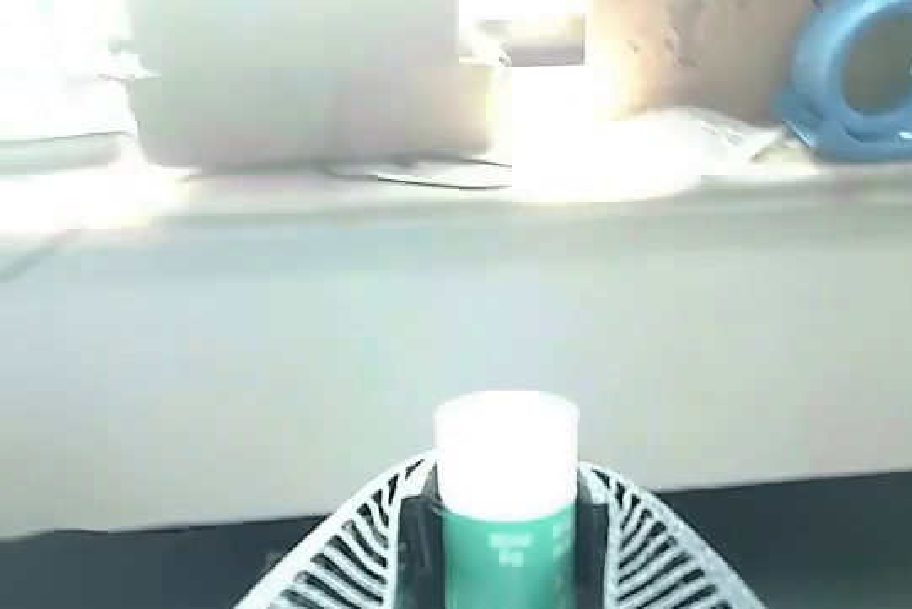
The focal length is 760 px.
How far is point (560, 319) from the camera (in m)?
0.453
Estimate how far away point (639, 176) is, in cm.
40.3
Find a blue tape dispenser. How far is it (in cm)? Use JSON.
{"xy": [885, 70], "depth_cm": 43.7}
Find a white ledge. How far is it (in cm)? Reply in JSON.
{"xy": [540, 333], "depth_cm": 45.9}
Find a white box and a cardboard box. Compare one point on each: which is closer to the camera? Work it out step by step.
White box: pixel (305, 70), depth ≈ 37.6 cm
Cardboard box: pixel (708, 29), depth ≈ 45.1 cm
Comparison: 37.6 < 45.1
Closer to the camera: white box
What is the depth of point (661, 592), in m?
0.098
